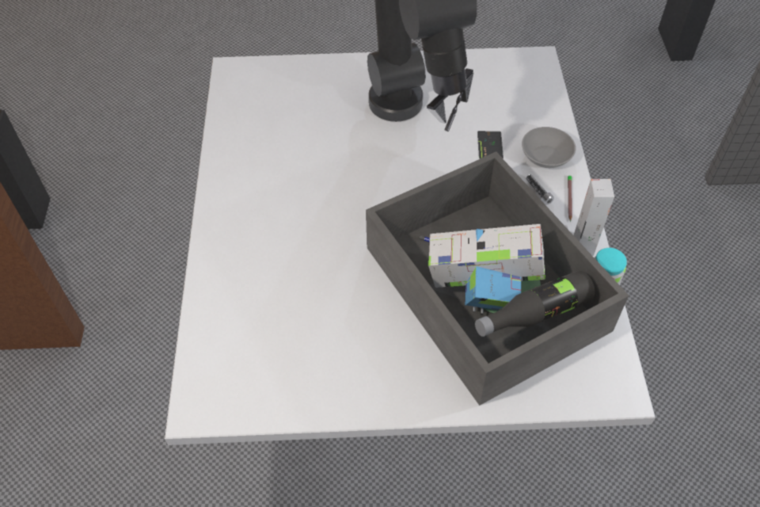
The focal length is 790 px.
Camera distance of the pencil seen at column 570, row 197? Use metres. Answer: roughly 1.66 m
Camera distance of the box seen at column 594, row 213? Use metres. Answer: roughly 1.47 m
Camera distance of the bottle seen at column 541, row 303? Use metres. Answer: roughly 1.37 m
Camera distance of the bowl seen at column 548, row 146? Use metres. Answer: roughly 1.75 m
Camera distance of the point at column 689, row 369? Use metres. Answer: roughly 2.36 m
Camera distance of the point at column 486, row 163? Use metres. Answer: roughly 1.58 m
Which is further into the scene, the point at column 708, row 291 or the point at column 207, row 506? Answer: the point at column 708, row 291
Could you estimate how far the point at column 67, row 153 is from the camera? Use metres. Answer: roughly 2.91 m
